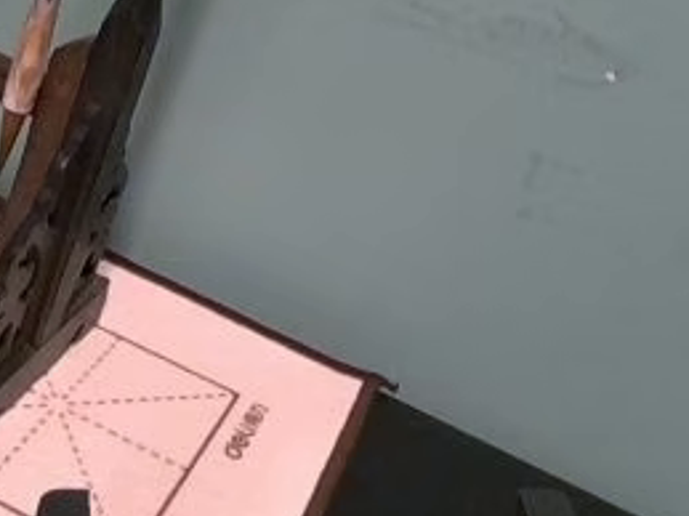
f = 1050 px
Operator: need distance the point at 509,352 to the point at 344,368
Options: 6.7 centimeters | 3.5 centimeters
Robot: 6.7 centimeters
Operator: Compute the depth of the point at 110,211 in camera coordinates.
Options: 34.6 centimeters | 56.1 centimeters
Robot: 34.6 centimeters
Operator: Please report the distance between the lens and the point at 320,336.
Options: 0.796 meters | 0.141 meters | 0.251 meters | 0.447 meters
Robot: 0.447 meters
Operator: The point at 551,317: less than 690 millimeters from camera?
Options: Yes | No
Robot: Yes
